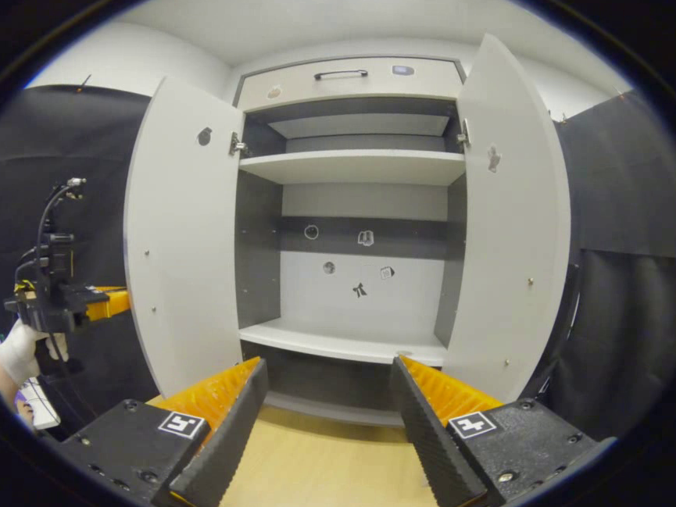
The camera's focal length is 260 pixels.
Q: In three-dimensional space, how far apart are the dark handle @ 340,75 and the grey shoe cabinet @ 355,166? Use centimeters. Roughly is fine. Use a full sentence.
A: As the crow flies, the dark handle @ 340,75 to the grey shoe cabinet @ 355,166 is 24 cm.
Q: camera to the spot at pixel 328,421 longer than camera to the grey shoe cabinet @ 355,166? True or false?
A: True.
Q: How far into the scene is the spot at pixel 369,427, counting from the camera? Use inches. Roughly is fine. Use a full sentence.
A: Measured from the camera, the spot at pixel 369,427 is 24 in away.
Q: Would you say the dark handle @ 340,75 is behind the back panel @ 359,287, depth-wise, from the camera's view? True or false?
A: False.
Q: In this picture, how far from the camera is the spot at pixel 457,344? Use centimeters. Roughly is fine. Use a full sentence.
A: From the lens, the spot at pixel 457,344 is about 38 cm away.
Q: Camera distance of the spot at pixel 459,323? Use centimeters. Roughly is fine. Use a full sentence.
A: The spot at pixel 459,323 has a depth from the camera of 40 cm.
